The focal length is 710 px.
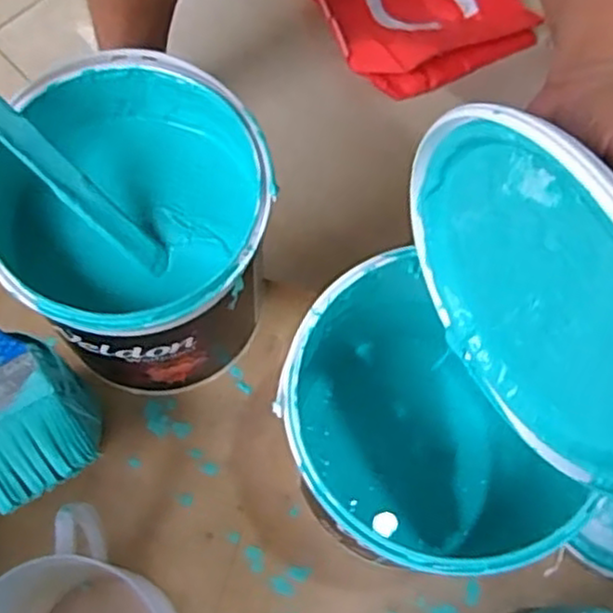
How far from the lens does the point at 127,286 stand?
465 millimetres

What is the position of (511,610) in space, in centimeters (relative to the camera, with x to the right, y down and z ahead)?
(14.9, 22.4, 52.2)

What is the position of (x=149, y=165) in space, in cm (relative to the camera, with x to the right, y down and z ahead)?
(-11.0, -9.7, 49.2)

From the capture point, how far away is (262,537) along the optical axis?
0.533m

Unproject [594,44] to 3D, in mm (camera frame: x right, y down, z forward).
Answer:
(116, -106, 306)

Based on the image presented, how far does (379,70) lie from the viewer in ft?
2.908

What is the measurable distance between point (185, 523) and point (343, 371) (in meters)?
0.169

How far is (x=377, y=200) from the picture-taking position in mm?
918

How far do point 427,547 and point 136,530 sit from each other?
21.5cm

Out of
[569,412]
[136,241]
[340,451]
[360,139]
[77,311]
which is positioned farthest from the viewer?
[360,139]

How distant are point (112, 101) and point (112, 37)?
28.9 centimetres

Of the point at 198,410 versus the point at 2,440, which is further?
the point at 198,410

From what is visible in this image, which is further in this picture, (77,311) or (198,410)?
(198,410)

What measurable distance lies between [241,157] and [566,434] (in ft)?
0.884

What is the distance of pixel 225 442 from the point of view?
55.7cm

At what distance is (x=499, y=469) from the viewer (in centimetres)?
53.7

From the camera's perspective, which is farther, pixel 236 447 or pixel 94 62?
pixel 236 447

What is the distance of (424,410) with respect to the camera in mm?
549

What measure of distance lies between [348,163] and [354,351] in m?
0.425

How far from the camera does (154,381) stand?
20.76 inches

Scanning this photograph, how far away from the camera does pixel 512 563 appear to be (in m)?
0.365

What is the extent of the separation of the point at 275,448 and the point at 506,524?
0.180 meters

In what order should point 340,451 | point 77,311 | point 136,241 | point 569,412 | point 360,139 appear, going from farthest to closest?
point 360,139 → point 340,451 → point 136,241 → point 77,311 → point 569,412
